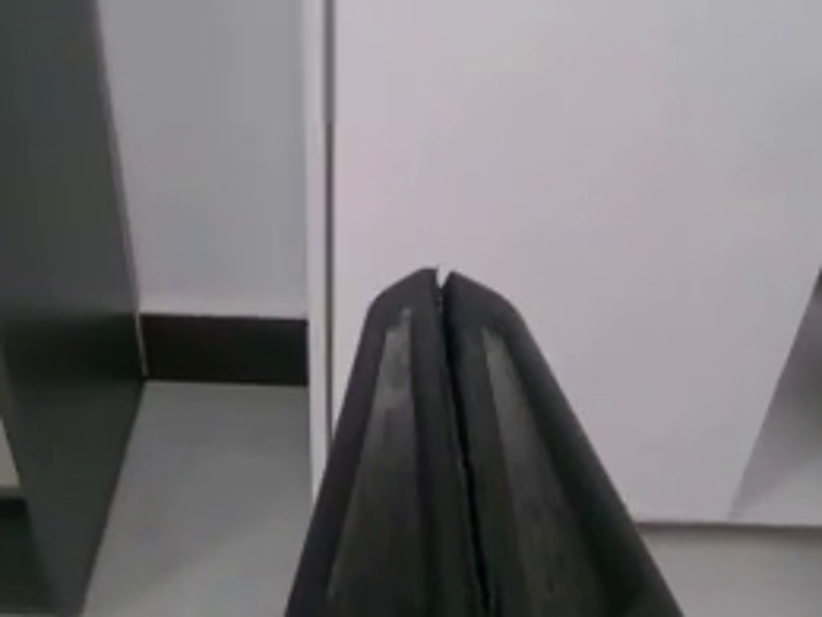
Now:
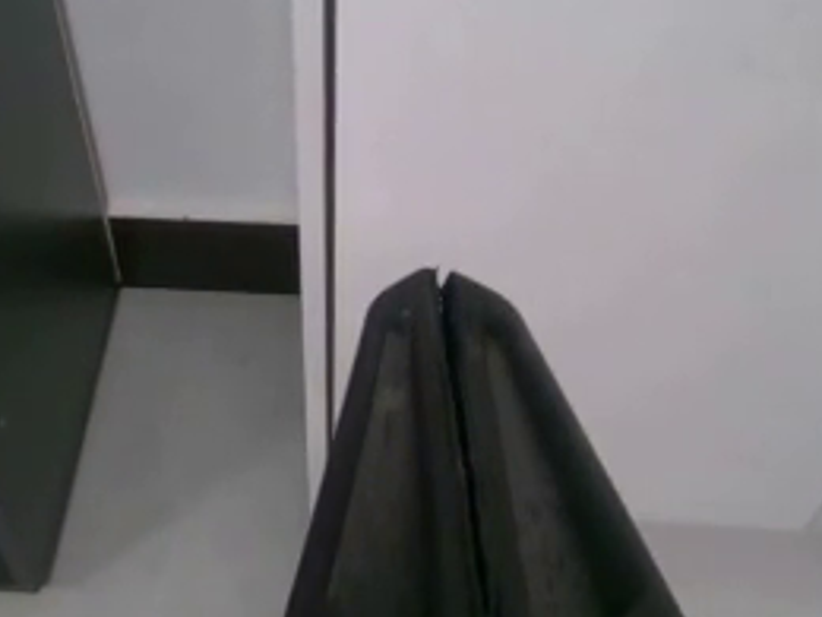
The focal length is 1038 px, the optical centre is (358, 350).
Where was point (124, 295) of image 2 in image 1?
[149, 387]
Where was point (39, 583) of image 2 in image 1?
[75, 612]
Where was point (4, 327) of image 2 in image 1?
[59, 371]
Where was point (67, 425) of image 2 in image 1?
[100, 481]
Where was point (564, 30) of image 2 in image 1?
[486, 67]
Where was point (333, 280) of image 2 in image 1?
[329, 279]
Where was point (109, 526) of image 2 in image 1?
[133, 569]
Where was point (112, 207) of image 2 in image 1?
[143, 305]
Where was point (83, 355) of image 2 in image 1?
[115, 427]
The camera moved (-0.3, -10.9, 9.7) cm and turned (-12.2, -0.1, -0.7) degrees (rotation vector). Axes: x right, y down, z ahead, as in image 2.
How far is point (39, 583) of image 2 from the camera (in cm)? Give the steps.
Same point in image 1: (75, 612)
Lens distortion: small
With the camera's turn undone = (75, 612) rotated by (12.2, 0.1, 0.7) degrees = (84, 382)
Parallax in y = 382 - 583 = -201 px
Pixels from centre = 382 - 350 = 32 px
Depth = (focal length × move down - pixels from centre × move ahead) / parallax = (1038 × (-10.9) - 32 × 9.7) / (-201) = (-11314.2 - 310.4) / (-201) = -11624.6 / (-201) = 57.8 cm
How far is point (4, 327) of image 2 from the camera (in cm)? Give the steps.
Same point in image 1: (59, 371)
Lens distortion: small
With the camera's turn undone = (59, 371) rotated by (12.2, 0.1, 0.7) degrees = (56, 144)
Parallax in y = 144 - 327 = -183 px
Pixels from centre = 144 - 350 = -206 px
Depth = (focal length × move down - pixels from centre × move ahead) / parallax = (1038 × (-10.9) - (-206) × 9.7) / (-183) = (-11314.2 - (-1998.2)) / (-183) = -9316 / (-183) = 50.9 cm
